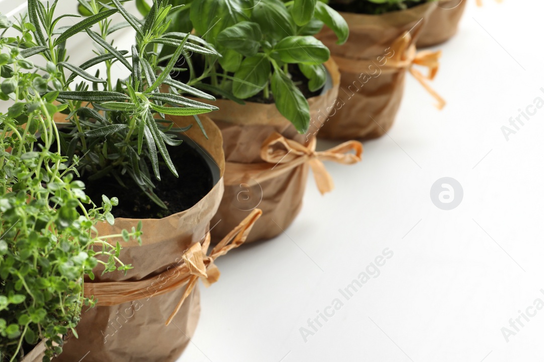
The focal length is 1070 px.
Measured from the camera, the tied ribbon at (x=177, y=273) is 735 mm away.
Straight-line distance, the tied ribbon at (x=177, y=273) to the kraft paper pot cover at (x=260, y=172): 150 mm.
